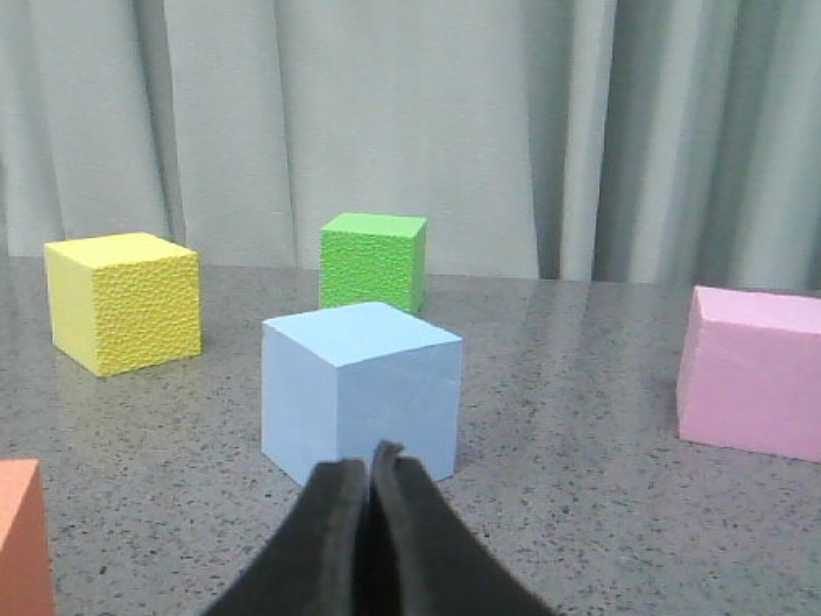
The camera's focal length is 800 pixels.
Query: If x-coordinates increased from the right edge toward the left edge, would the blue block located at x=358, y=376 have a lower x-coordinate than the yellow cube located at x=125, y=291?
Result: yes
Query: Someone meant to say 'the right one' of the blue block located at x=358, y=376 and the yellow cube located at x=125, y=291, as the camera sees them, but said 'the left one' by mistake. Which did they intend, the yellow cube located at x=125, y=291 or the blue block located at x=358, y=376?
Result: the blue block
